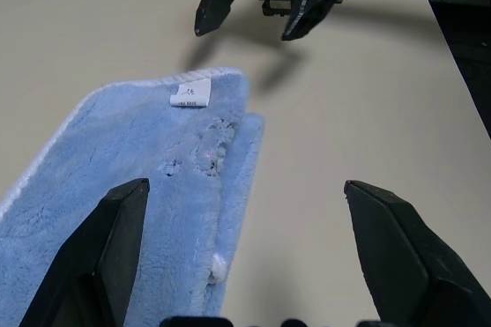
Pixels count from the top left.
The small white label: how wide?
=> 0.026 m
